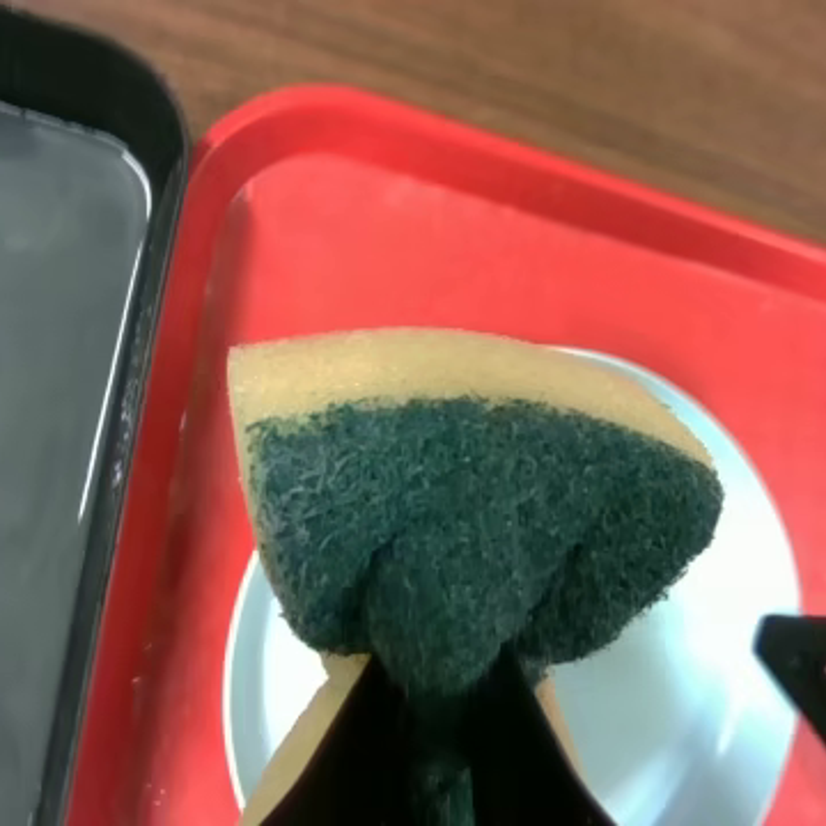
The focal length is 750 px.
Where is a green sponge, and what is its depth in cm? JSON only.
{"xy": [482, 494], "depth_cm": 8.0}
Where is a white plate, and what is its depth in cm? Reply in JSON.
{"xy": [678, 712], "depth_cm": 25.3}
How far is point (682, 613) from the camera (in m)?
0.257
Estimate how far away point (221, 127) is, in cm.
20.1
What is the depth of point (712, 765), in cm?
25.3
